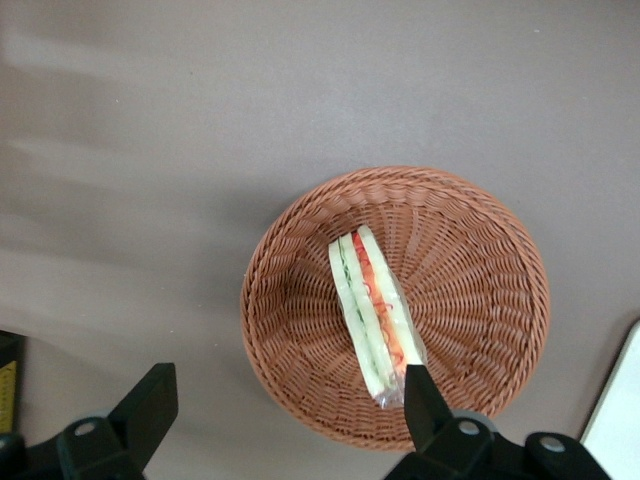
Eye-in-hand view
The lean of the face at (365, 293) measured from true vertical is 46 deg.
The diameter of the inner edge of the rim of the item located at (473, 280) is 0.27 metres.
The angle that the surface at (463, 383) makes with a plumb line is 33 deg.
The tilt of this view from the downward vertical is 12 deg.
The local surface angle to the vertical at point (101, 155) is 90 deg.
